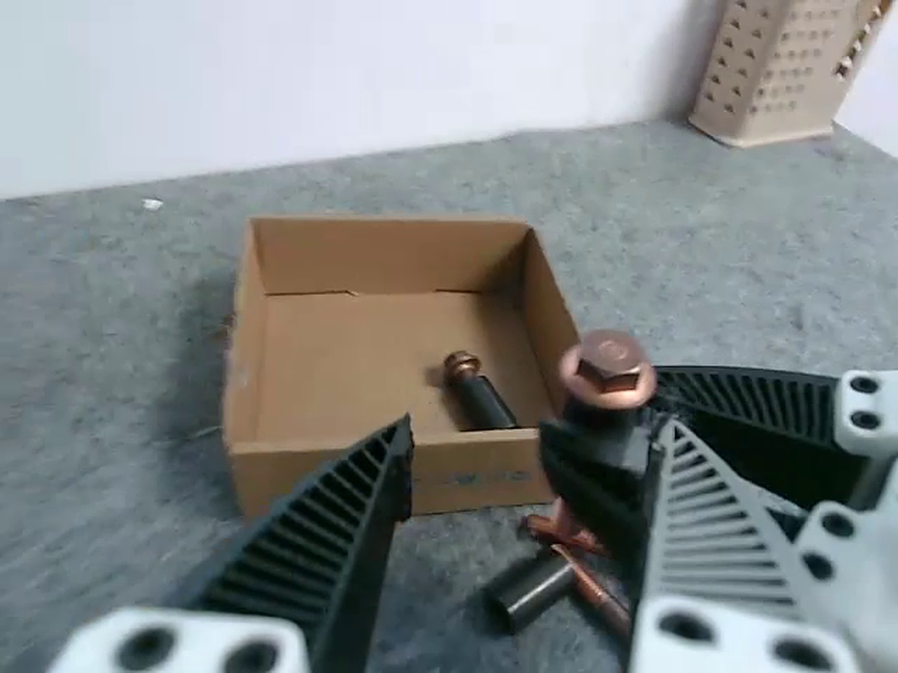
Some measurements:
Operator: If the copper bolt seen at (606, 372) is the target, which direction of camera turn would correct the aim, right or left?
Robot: right
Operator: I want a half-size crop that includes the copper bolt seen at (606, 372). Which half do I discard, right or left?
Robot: left
